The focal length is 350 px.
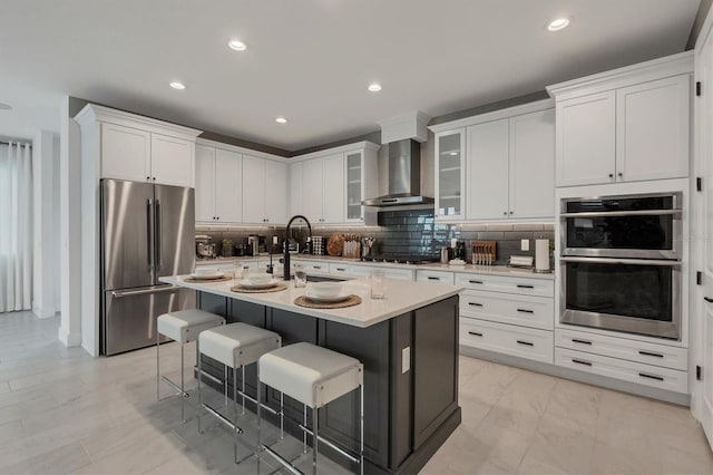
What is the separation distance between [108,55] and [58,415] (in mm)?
2806

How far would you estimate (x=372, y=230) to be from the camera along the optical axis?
527 centimetres

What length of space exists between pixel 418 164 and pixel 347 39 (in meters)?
2.17

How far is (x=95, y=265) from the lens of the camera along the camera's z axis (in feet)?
11.7

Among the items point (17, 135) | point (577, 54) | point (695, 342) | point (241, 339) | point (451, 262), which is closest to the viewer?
point (241, 339)

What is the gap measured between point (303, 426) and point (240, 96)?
332 centimetres

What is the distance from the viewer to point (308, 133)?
517cm

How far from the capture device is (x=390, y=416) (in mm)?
1764

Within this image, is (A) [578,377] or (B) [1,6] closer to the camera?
(B) [1,6]

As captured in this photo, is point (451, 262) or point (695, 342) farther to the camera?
point (451, 262)

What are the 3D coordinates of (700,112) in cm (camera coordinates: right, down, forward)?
(230, -84, 232)

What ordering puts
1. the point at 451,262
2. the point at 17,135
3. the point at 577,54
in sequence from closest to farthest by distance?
1. the point at 577,54
2. the point at 451,262
3. the point at 17,135

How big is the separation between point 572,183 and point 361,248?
9.73ft

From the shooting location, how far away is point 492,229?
4059 millimetres

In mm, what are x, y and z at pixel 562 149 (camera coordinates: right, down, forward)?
(1798, -765, 3033)

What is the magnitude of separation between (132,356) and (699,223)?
5.01 meters

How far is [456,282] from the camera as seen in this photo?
365cm

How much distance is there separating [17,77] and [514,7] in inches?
173

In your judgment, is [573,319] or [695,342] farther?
[573,319]

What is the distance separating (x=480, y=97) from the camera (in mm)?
3801

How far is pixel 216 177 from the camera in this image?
16.1 feet

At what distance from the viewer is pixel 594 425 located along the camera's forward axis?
91.5 inches

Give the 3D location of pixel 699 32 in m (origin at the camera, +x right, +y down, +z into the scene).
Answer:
(2.32, -1.38, 2.34)
